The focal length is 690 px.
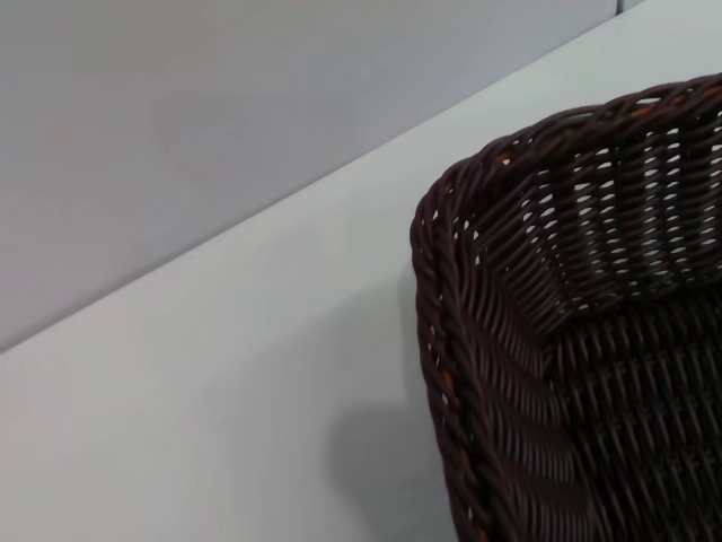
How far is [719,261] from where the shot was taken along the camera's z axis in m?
0.37

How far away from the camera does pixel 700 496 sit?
0.32m

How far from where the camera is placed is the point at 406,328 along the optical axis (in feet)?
1.30

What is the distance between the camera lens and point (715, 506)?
321mm

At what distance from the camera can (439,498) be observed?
1.131 feet

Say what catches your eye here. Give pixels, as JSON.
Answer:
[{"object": "basket", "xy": [540, 339]}, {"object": "grey wall", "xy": [226, 113]}]

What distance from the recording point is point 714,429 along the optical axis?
1.108 ft

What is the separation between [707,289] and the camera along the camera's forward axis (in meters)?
0.38
